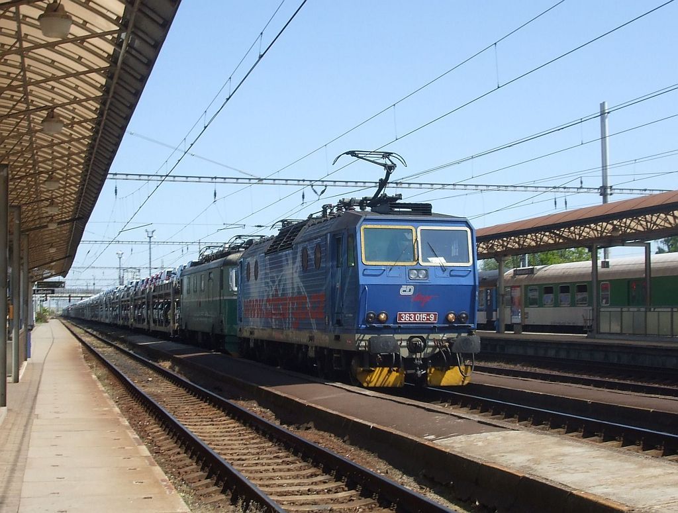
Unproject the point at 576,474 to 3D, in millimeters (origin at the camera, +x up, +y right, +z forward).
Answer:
(-1891, 2060, 7336)

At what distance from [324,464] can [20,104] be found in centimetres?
879

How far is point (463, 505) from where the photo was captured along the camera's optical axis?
7.80m

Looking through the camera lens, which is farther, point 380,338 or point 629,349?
point 629,349

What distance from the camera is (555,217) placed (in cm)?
2709

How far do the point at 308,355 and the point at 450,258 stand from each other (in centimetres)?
418

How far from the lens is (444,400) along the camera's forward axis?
15.0 m

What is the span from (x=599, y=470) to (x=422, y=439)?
2332 mm

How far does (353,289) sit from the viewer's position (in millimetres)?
14586

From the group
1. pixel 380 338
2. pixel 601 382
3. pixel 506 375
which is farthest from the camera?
pixel 506 375

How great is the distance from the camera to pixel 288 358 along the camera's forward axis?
20172mm

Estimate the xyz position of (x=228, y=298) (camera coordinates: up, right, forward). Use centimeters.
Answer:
(-132, -344, 2639)

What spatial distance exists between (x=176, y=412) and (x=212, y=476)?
601 cm

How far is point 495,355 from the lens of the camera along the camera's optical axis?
27.1 meters

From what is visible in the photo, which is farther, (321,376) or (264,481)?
(321,376)

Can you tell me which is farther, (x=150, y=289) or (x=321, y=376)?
(x=150, y=289)

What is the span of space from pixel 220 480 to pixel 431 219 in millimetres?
7486

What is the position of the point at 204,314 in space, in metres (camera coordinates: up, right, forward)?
(-2.10, -4.86, 30.50)

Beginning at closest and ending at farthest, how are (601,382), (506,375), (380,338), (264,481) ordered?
(264,481), (380,338), (601,382), (506,375)

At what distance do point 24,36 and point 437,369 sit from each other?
8.62 metres

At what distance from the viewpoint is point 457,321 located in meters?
15.2

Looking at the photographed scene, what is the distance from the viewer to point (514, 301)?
126 ft

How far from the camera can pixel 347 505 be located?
789 centimetres
